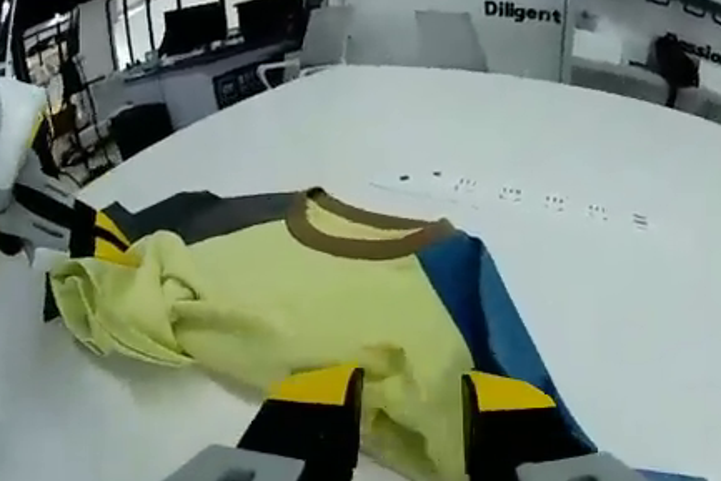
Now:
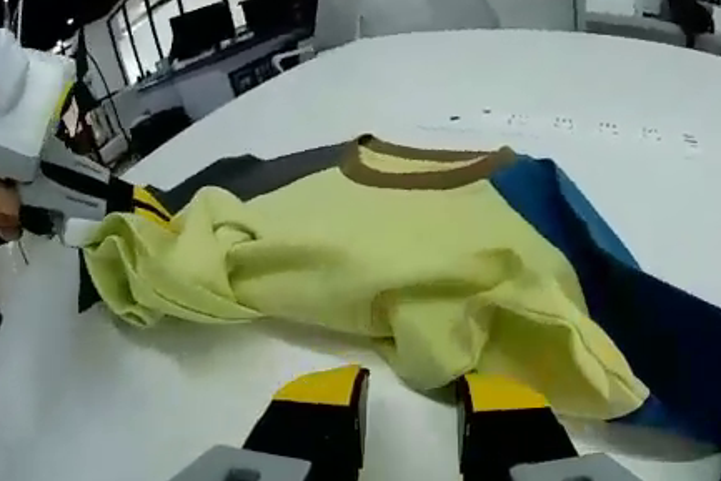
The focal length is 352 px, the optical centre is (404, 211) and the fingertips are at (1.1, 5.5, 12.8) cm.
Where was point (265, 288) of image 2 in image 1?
[202, 342]
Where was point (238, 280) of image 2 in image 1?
[181, 329]
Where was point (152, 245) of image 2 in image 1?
[107, 289]
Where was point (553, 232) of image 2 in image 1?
[464, 320]
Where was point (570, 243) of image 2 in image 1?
[475, 334]
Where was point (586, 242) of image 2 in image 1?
[491, 334]
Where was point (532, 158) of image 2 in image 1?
[465, 235]
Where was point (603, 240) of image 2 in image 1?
[508, 333]
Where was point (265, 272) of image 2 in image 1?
[205, 325]
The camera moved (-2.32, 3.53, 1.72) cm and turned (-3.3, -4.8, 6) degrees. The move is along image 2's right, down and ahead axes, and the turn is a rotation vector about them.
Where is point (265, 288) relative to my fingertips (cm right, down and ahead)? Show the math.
In image 1: (202, 342)
Lens distortion: too large to triangulate
Depth by eye ~ 15.2 cm
Right of the camera ~ -6.5 cm
Down from the camera ~ 3.6 cm
From the fingertips = (right, down, depth) - fingertips = (-6.5, 3.6, 15.2) - (1.1, 5.5, 12.8) = (-7.6, -1.9, 2.4) cm
Between the fingers? no
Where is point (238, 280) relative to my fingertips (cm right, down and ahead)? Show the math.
In image 1: (181, 329)
Lens distortion: too large to triangulate
Depth by eye ~ 15.7 cm
Right of the camera ~ -8.1 cm
Down from the camera ~ 3.4 cm
From the fingertips = (right, down, depth) - fingertips = (-8.1, 3.4, 15.7) - (1.1, 5.5, 12.8) = (-9.2, -2.1, 2.9) cm
Between the fingers? no
